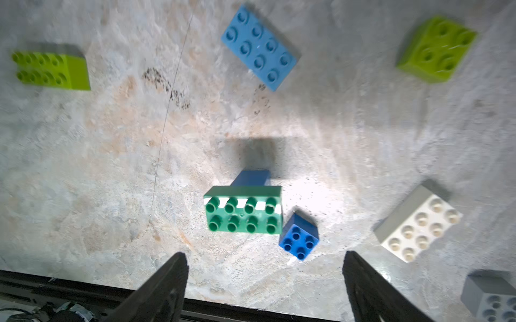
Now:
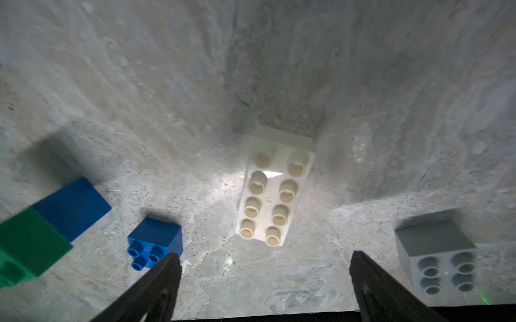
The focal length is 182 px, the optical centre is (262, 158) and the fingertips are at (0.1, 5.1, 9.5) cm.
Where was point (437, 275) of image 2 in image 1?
[497, 309]
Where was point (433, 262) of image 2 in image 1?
[498, 299]
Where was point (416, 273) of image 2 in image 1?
[483, 305]
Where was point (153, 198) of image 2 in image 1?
[311, 202]
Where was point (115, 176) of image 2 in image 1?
[295, 178]
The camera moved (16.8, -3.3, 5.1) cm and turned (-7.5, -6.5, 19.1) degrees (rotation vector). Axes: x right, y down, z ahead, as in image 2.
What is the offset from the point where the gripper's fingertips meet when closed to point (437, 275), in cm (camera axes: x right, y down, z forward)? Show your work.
In image 1: (497, 309)
Lens distortion: small
Without the rotation = (497, 309) rotated by (7.5, 6.5, -19.1) degrees = (579, 202)
Disparity in x = 579 - 437 = 142 px
Pixels from centre = 579 - 262 = 317 px
Depth = (focal length * move right - pixels from centre * move ahead) / disparity = (182 * 16.8 - 317 * 5.1) / 142 = (3057.6 - 1616.7) / 142 = 1440.9 / 142 = 10.1 cm
Right of the camera: about 9.8 cm
Down from the camera: about 6.1 cm
From the fingertips = (right, down, depth) - fingertips = (9.8, 6.1, 10.1) - (0.1, 5.1, 9.5) = (9.7, 1.0, 0.6) cm
Between the fingers? no
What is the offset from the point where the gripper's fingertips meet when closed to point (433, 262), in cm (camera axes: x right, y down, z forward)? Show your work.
In image 1: (498, 299)
Lens distortion: small
Without the rotation = (498, 299) rotated by (7.5, 6.5, -19.1) degrees = (579, 192)
Disparity in x = 579 - 433 = 146 px
Pixels from centre = 579 - 262 = 317 px
Depth = (focal length * move right - pixels from centre * move ahead) / disparity = (182 * 16.8 - 317 * 5.1) / 146 = (3057.6 - 1616.7) / 146 = 1440.9 / 146 = 9.9 cm
Right of the camera: about 9.3 cm
Down from the camera: about 5.3 cm
From the fingertips = (right, down, depth) - fingertips = (9.3, 5.3, 9.9) - (0.1, 5.1, 9.5) = (9.2, 0.2, 0.4) cm
Between the fingers? no
